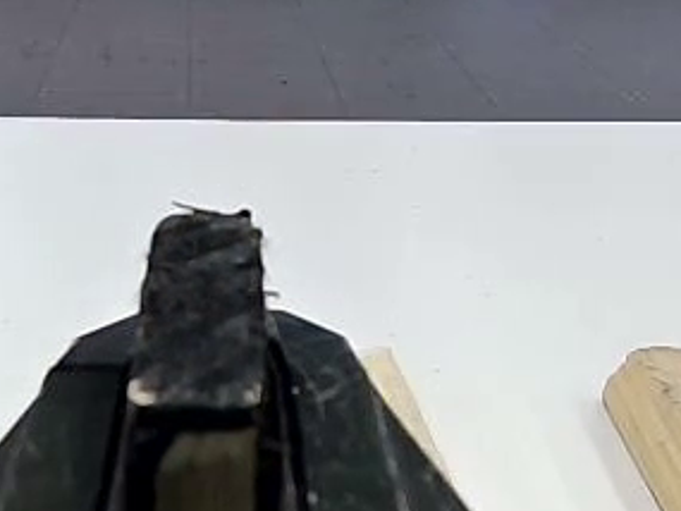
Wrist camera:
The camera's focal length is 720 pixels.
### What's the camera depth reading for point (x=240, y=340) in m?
Approx. 0.072 metres.

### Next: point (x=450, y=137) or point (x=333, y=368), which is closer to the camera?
Point (x=333, y=368).

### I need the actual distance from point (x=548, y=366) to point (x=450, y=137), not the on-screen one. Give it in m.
Approx. 0.201 metres.

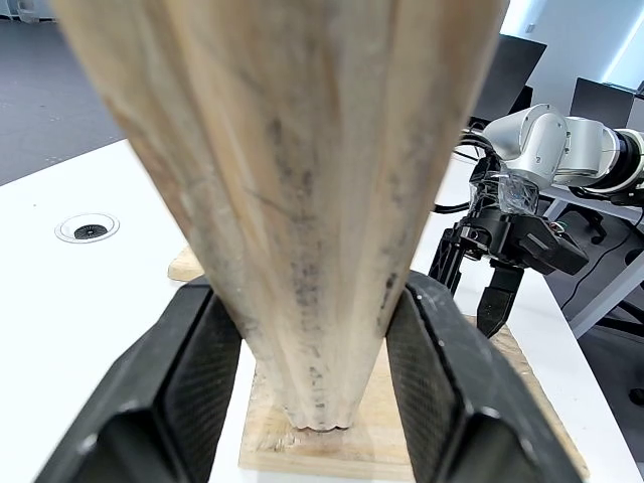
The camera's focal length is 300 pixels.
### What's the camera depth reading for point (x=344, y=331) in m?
Approx. 0.078 metres.

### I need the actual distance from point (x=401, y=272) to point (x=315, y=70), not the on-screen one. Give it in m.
Approx. 0.046 metres.

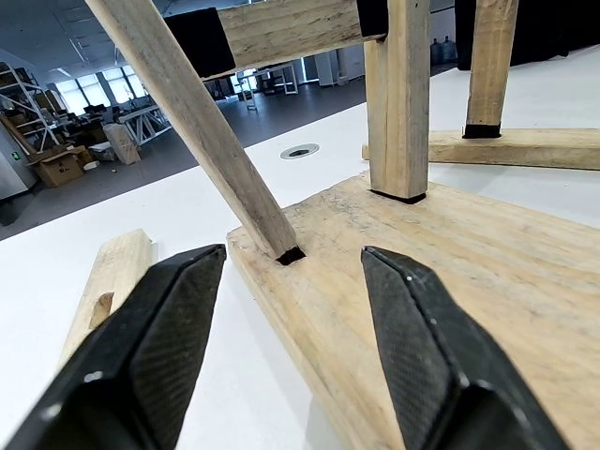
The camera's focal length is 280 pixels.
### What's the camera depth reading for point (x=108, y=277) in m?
Approx. 0.213 metres.

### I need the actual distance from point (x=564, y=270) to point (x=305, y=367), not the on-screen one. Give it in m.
Approx. 0.118 metres.

